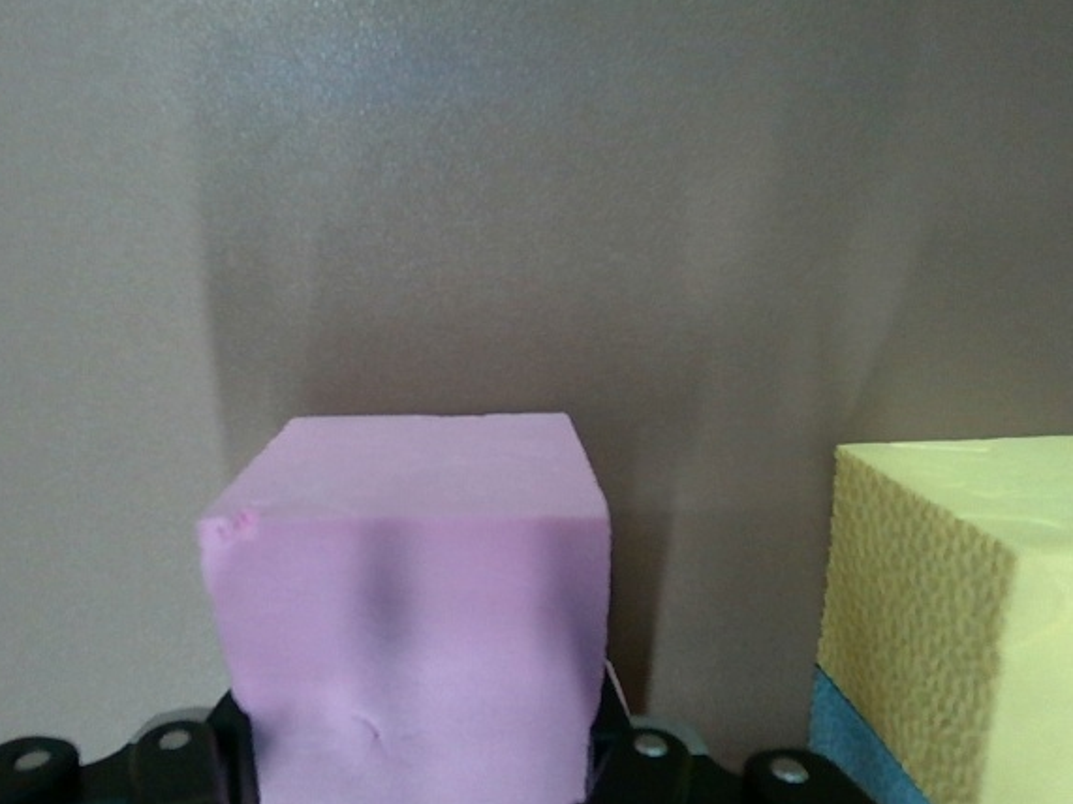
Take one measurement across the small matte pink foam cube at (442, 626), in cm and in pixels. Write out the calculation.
Actual span ~ 6.0 cm
Edges: (218, 626), (604, 626)
Span in pixels = 604 - 218 = 386 px
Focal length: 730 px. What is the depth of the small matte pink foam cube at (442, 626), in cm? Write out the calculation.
Distance = focal length * actual span / span in pixels = 730 * 6.0 / 386 = 11.3 cm
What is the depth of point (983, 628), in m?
0.122
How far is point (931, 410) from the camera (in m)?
0.167
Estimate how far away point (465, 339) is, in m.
0.161
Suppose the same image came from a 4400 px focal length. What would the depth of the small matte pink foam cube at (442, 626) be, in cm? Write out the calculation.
Distance = focal length * actual span / span in pixels = 4400 * 6.0 / 386 = 68.4 cm
